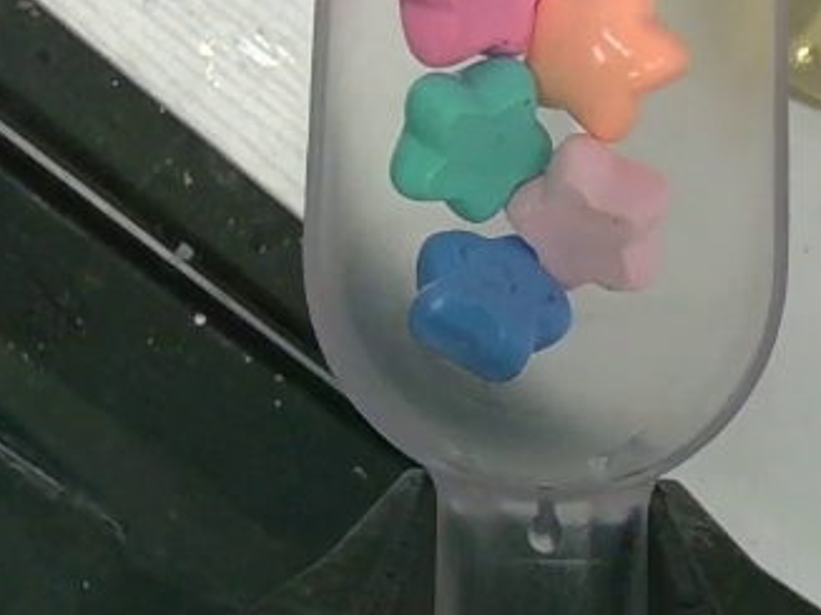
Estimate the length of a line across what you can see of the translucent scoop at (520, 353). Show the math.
Physical size ≈ 5.3 cm
Edges: (327, 353), (767, 353)
Size in the image = 767 - 327 = 440 px
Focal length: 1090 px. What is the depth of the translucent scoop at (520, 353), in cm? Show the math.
Distance = focal length · physical size / size in the image = 1090 · 5.3 / 440 = 13.1 cm
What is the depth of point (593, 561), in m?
0.126
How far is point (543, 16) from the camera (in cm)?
14.0
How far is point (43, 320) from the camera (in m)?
0.271
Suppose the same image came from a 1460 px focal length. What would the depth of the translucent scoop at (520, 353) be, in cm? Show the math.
Distance = focal length · physical size / size in the image = 1460 · 5.3 / 440 = 17.6 cm
